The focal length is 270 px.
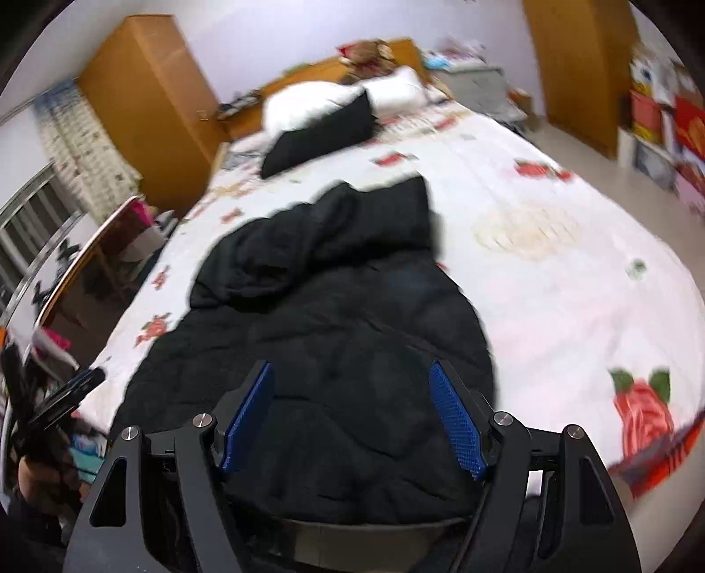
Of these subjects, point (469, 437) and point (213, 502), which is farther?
point (469, 437)

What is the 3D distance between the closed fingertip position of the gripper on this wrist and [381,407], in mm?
65

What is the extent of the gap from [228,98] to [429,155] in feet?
5.90

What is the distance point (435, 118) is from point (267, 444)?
1.18 meters

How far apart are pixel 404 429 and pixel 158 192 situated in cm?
214.1

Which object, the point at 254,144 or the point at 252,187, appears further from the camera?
the point at 254,144

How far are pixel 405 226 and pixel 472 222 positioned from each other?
14.9 centimetres

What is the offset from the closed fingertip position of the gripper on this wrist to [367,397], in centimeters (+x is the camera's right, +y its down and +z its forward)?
(1.1, 3.8, 5.9)

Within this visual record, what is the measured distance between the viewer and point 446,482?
122 millimetres

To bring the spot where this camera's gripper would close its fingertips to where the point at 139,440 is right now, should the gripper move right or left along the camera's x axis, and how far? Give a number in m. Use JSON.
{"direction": "left", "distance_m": 0.067}

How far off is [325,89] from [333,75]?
487 mm

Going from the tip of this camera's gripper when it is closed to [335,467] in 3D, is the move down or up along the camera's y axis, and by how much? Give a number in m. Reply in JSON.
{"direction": "down", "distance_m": 0.075}

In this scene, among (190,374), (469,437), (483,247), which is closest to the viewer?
(469,437)

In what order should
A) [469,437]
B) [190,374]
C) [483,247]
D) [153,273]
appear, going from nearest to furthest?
[469,437] < [190,374] < [483,247] < [153,273]

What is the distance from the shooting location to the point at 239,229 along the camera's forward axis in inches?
19.13

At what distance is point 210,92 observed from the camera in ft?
4.57

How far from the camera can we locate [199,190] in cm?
152.5

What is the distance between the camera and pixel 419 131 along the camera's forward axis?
84.2cm

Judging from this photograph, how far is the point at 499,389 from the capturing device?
187 millimetres

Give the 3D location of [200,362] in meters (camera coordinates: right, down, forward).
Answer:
(-0.201, 0.088, 0.314)

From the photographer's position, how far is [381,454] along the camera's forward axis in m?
0.15

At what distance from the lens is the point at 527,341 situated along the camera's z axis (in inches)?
8.13

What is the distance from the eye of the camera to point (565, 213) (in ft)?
1.12

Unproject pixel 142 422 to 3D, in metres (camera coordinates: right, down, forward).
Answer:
(-0.280, 0.169, 0.253)

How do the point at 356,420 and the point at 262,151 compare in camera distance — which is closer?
the point at 356,420

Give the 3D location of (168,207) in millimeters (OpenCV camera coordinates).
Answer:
(-1345, -654, 1594)

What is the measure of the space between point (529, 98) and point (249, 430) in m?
2.21
